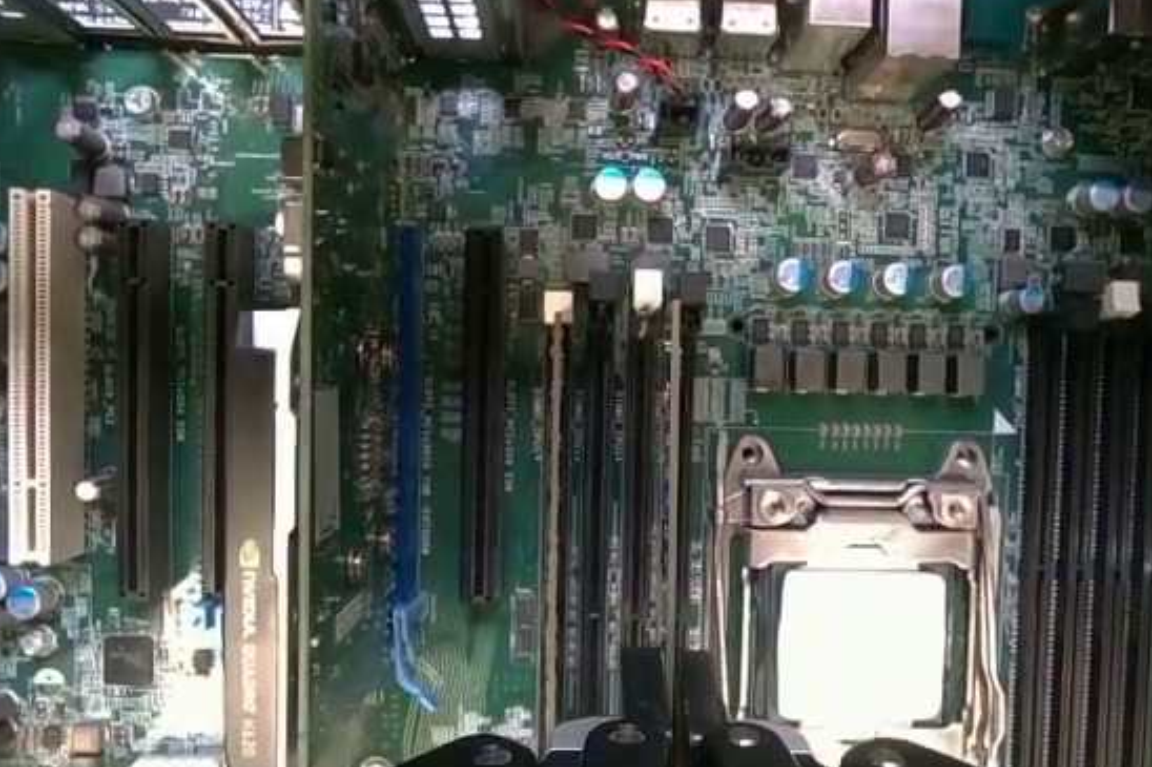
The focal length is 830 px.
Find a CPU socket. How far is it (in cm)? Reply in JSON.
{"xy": [865, 637], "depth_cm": 20.6}
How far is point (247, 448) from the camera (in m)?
0.136
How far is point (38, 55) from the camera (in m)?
0.197
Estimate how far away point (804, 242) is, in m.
0.208
